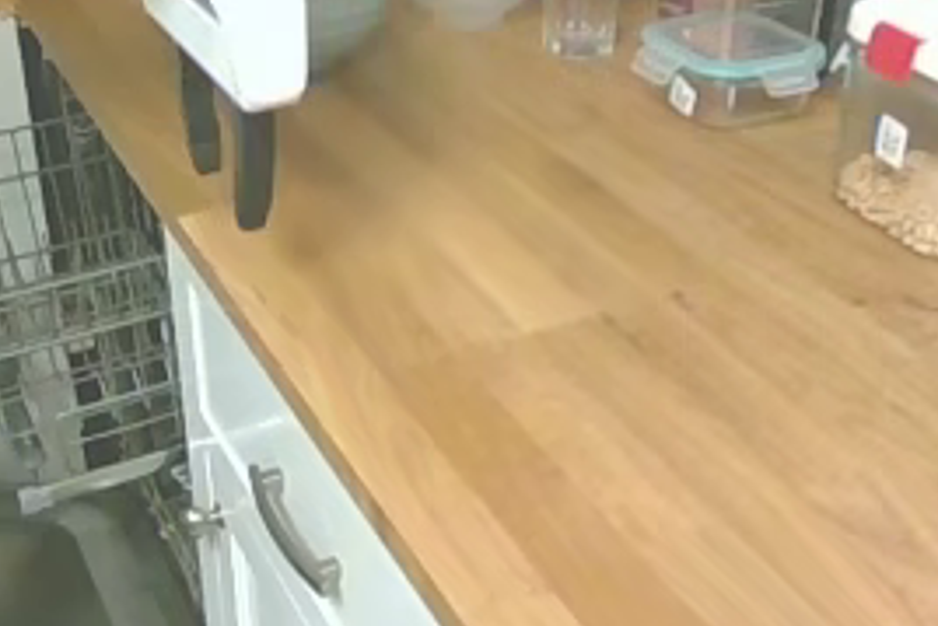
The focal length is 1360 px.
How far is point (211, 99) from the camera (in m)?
0.89
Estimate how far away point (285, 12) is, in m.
0.73
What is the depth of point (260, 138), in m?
0.81
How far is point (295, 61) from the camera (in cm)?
74.5
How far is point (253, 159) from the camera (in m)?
0.81
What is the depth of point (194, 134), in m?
0.89
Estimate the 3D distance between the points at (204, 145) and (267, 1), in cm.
19.4
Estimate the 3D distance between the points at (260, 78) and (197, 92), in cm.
15.3
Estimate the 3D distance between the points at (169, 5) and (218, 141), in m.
0.10
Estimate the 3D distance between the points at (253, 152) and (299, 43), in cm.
9.2
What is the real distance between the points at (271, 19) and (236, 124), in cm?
8.8
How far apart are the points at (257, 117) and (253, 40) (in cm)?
7.4
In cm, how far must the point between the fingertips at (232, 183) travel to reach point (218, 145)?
4.2
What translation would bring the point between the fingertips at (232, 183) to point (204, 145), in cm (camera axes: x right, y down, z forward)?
-2.2, -2.7, 2.4
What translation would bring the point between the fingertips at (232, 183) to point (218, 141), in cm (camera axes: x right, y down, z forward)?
-1.3, -2.9, 2.8
